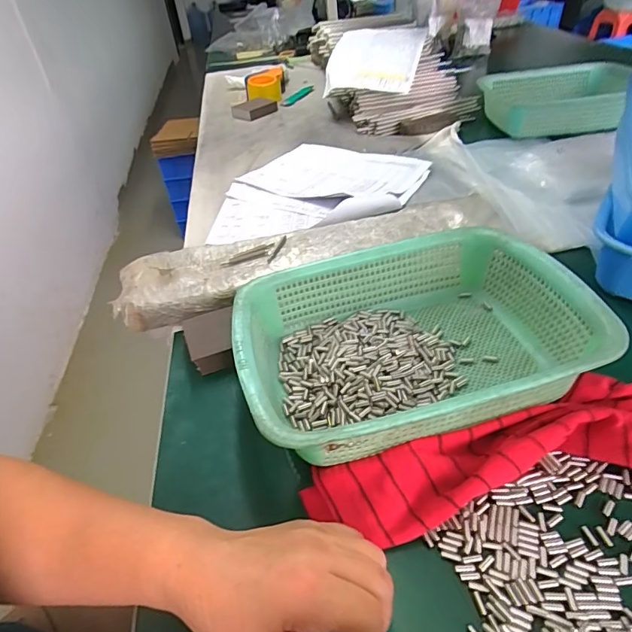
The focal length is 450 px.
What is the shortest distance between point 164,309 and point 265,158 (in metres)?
0.52

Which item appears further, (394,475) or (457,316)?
(457,316)

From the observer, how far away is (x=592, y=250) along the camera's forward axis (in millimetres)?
565

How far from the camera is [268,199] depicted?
75.5 centimetres

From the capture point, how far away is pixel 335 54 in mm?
1108

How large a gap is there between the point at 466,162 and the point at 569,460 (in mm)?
592

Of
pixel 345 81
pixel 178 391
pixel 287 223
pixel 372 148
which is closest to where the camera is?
pixel 178 391

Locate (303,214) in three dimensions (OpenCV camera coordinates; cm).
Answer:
(-2.0, -16.5, 71.9)

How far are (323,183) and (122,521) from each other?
0.65m

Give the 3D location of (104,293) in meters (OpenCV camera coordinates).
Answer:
(-0.926, -0.101, 1.955)

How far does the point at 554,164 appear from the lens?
2.304ft

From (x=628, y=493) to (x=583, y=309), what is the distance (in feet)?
0.47

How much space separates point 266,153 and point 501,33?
128.3cm

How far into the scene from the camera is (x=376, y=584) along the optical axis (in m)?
0.26

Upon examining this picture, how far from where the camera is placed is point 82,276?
1.76 meters

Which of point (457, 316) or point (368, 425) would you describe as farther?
point (457, 316)

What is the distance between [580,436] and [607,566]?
0.302 ft

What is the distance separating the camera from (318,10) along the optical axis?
172.6 centimetres

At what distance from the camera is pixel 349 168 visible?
833 mm

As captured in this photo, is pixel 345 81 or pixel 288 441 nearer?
pixel 288 441

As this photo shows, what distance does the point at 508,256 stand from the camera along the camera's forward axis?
0.46m

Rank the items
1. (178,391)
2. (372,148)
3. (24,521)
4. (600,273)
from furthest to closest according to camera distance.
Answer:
(372,148) > (600,273) > (178,391) > (24,521)

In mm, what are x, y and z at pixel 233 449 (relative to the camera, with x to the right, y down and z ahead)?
(-72, 117, 390)
